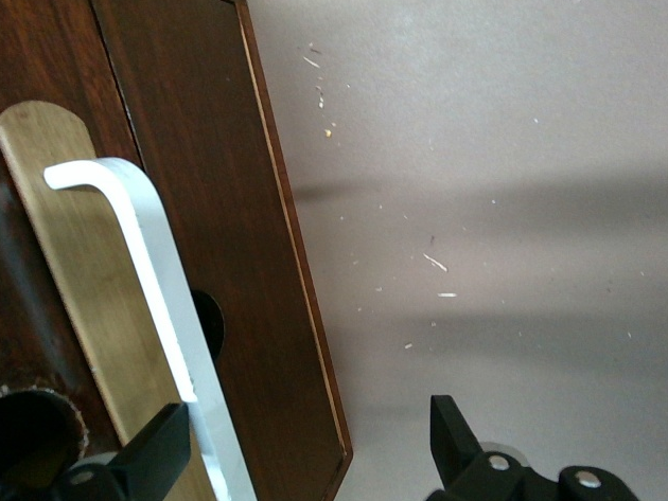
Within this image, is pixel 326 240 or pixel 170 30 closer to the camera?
pixel 170 30

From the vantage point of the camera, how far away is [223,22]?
0.23 metres

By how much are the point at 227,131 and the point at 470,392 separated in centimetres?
22.4

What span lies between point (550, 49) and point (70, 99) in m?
0.21

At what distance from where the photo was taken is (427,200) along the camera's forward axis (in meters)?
0.24

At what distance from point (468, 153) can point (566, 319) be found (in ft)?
0.36

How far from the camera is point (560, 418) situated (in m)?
0.25

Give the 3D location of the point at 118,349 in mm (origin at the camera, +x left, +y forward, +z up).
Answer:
(78, 147, -36)

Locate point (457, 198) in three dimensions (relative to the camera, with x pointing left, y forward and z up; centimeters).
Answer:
(-7.1, 23.7, 3.0)

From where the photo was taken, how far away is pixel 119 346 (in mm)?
147

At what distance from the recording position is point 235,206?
227 mm

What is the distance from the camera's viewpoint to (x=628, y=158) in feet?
0.65

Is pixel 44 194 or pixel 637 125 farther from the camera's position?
pixel 637 125

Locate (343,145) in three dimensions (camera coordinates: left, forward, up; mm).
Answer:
(-6, 253, 64)

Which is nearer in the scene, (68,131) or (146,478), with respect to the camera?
(146,478)

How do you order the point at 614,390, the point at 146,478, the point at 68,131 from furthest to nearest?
the point at 614,390, the point at 68,131, the point at 146,478

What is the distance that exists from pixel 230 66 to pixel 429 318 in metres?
0.20

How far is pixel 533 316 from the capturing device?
0.24 meters

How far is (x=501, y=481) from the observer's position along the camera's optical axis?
0.316 ft

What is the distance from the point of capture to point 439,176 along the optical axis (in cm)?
23.7

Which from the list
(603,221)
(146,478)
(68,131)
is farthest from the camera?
(603,221)

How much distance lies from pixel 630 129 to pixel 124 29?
9.17 inches

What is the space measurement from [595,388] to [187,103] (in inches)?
10.85
